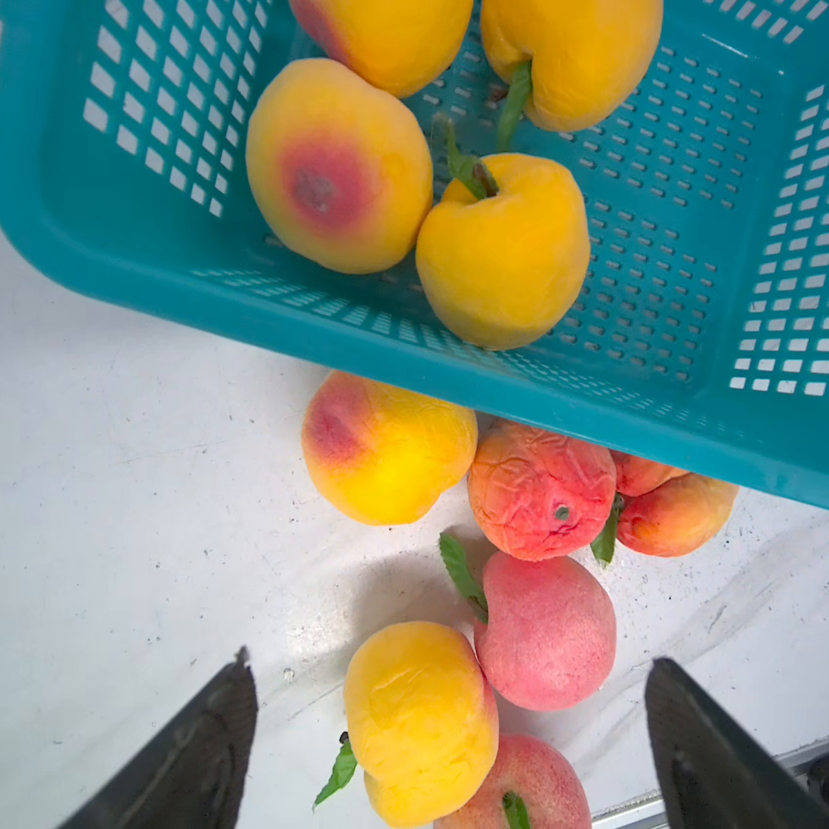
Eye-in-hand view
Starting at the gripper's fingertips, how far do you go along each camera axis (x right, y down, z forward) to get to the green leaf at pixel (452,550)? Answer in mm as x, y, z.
[10, 20, 162]
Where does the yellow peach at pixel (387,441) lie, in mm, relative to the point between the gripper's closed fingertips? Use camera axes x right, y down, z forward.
[-18, -40, 86]
